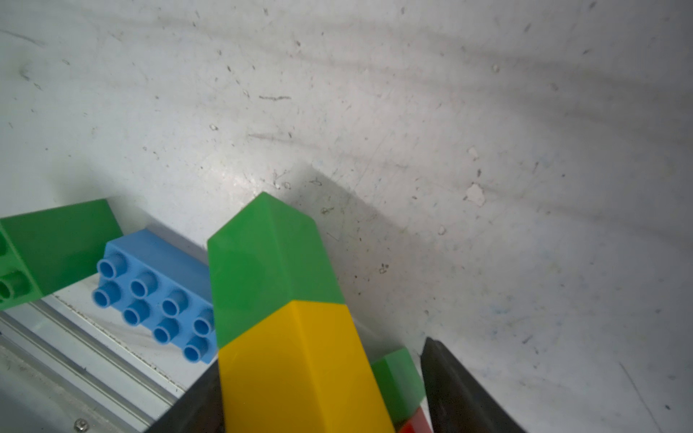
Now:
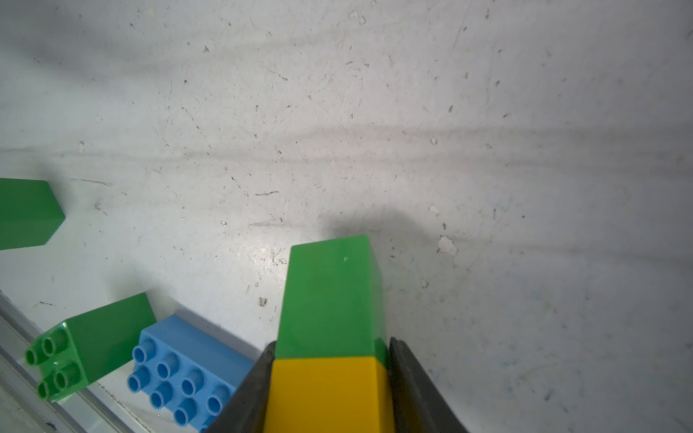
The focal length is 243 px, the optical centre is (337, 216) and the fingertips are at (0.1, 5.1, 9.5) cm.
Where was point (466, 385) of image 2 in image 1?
[457, 326]
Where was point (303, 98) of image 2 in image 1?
out of view
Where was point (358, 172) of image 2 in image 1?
[396, 91]
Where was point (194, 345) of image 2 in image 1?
[175, 266]
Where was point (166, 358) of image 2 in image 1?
[141, 276]
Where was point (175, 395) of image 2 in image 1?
[153, 313]
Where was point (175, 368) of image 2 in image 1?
[154, 287]
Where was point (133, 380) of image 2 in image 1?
[100, 295]
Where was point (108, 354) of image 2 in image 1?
[64, 265]
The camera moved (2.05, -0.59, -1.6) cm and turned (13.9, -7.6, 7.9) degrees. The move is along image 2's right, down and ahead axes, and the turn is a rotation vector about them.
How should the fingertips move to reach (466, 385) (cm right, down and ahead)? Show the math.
In image 1: (457, 326)
Lens distortion: small
Corrected for the turn = (457, 326) rotated by (-13.9, 7.6, -7.9) degrees = (547, 397)
Parallax in x = 547 - 466 = 81 px
Pixels from centre = 547 - 337 = 210 px
Depth = (focal length * move right - pixels from centre * move ahead) / parallax = (243 * 2.05 - 210 * (-1.6)) / 81 = (498.15 - (-336)) / 81 = 834.15 / 81 = 10.3 cm
Right of the camera ≈ 5.5 cm
Down from the camera ≈ 6.7 cm
From the fingertips = (right, down, depth) - fingertips = (5.5, 6.7, 10.3) - (0.1, 5.1, 9.5) = (5.4, 1.6, 0.8) cm
Between the fingers? no
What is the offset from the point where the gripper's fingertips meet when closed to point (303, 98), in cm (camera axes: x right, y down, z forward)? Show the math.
In image 1: out of view, so can't triangulate
Depth ≈ 11.9 cm
Right of the camera ≈ -1.6 cm
Down from the camera ≈ -5.4 cm
From the fingertips = (right, down, depth) - fingertips = (-1.6, -5.4, 11.9) - (0.1, 5.1, 9.5) = (-1.7, -10.5, 2.4) cm
Between the fingers? no
